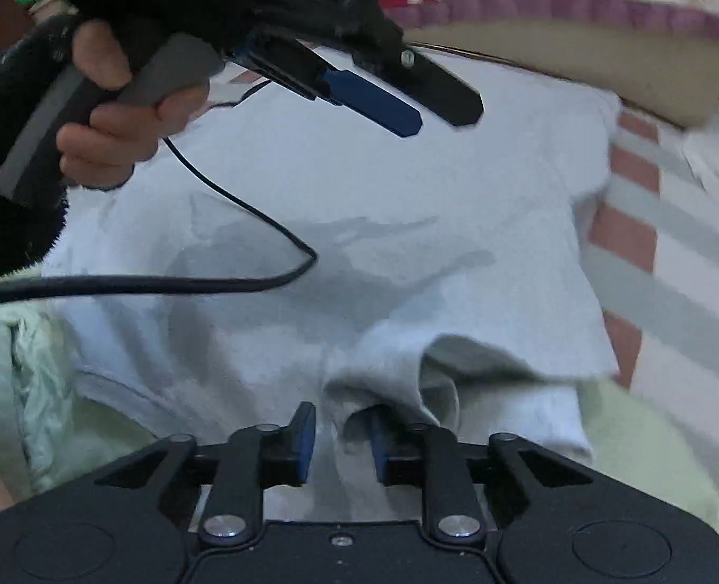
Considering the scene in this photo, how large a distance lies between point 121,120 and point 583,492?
18.9 cm

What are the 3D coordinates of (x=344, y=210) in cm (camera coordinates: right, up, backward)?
(-1.3, 7.2, -34.5)

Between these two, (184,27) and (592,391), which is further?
(592,391)

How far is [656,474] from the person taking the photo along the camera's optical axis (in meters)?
0.17

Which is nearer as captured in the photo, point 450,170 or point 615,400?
point 615,400

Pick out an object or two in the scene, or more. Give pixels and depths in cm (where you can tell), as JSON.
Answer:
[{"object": "purple band", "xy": [559, 8]}, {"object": "pale grey garment", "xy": [358, 208], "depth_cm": 34.5}, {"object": "black cable", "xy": [219, 187]}, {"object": "light green cloth", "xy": [654, 453], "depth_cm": 17.7}]

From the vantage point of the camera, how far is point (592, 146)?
385 millimetres

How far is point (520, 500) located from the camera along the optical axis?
0.208ft

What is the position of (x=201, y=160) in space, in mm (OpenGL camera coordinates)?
(-200, 172, -458)

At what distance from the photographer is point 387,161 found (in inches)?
15.33

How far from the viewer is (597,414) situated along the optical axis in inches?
7.98

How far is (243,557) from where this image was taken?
1.82 inches

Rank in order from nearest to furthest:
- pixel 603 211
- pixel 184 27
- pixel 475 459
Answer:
pixel 475 459 → pixel 184 27 → pixel 603 211

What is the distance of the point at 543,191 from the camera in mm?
336

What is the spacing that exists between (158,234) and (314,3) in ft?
1.07

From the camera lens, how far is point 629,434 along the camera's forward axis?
19.0 cm

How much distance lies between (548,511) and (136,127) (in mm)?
184

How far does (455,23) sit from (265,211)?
0.49 metres
